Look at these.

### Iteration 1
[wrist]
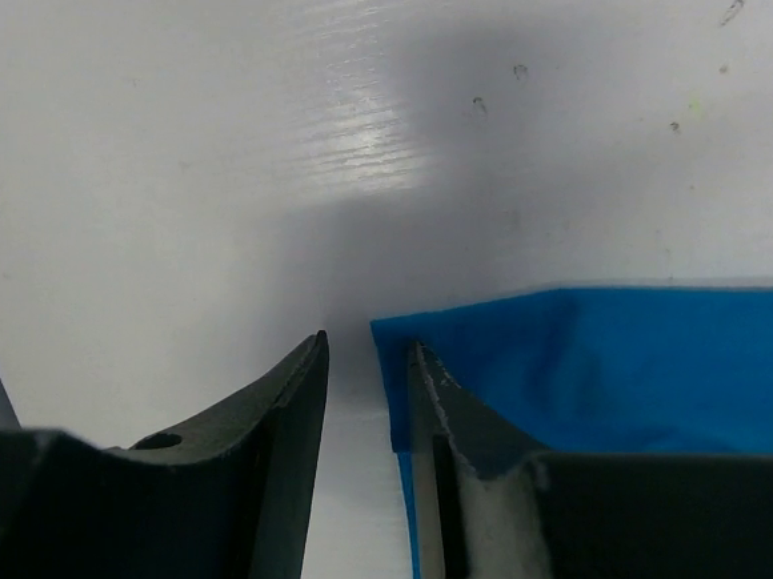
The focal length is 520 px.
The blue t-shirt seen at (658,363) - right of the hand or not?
yes

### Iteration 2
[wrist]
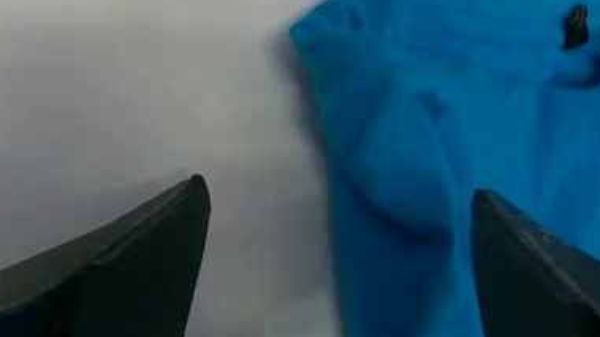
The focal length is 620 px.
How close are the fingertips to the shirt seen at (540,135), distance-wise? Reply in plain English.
10.7 centimeters in a straight line.

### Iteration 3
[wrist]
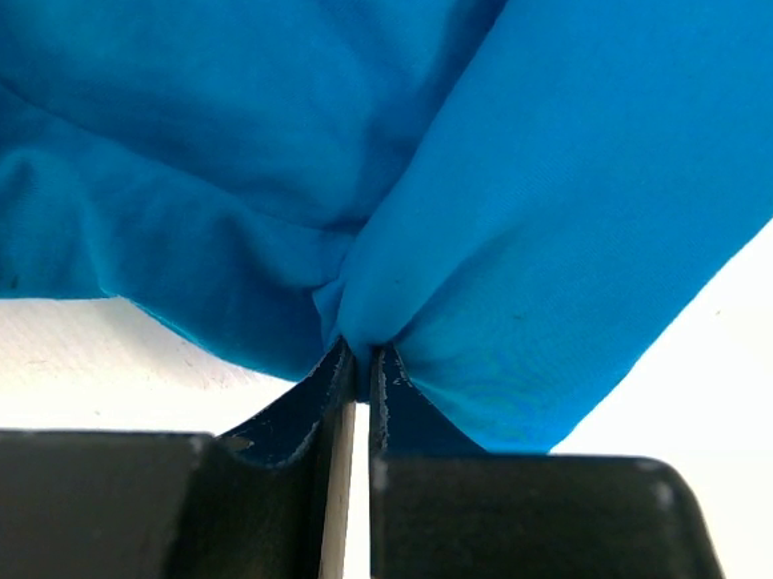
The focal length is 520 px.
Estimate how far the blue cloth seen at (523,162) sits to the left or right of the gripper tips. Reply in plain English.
About 3.6 centimeters to the right.
